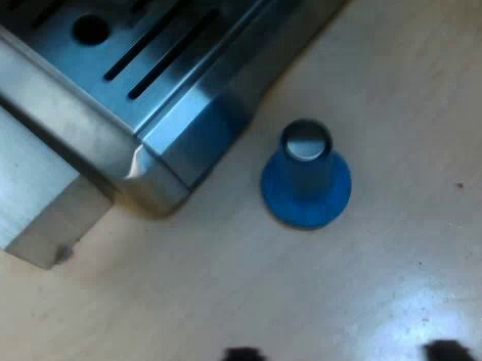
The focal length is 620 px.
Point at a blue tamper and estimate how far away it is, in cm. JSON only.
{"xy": [305, 177], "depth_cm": 29.9}
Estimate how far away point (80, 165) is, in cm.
30.6
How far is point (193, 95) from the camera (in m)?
0.307
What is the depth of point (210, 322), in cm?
33.6
